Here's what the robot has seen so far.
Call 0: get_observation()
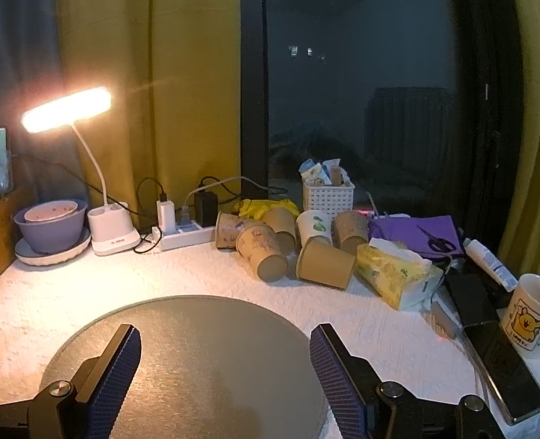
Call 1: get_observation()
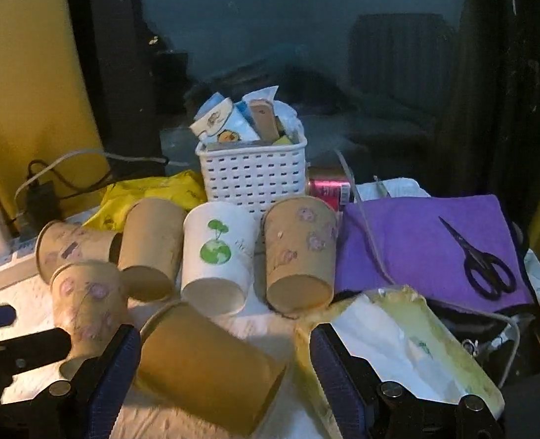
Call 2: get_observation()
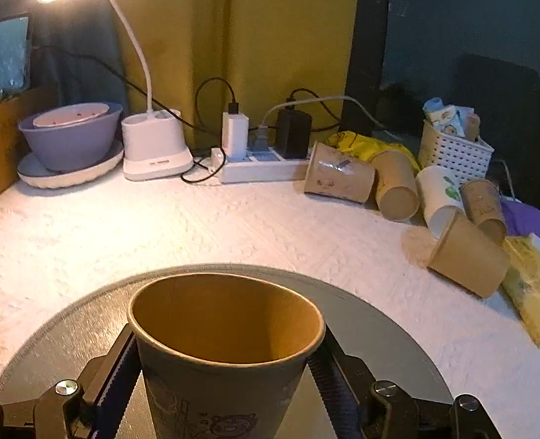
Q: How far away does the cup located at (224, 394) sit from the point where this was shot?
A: approx. 74 mm
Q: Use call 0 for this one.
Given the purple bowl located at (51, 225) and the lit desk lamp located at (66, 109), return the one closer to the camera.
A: the lit desk lamp
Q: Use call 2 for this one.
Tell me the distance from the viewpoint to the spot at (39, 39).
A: approx. 362 mm
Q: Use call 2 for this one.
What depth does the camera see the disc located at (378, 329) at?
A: approx. 216 mm
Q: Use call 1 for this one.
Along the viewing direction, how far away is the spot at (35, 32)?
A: approx. 225 mm
